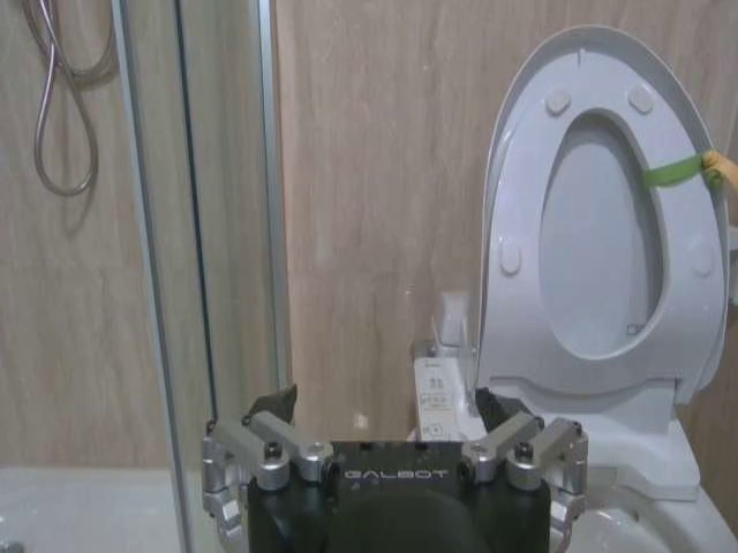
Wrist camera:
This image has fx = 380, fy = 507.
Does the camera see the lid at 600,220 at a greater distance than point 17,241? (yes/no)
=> no
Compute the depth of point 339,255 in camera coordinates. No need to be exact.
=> 97 cm
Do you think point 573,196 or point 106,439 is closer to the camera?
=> point 573,196
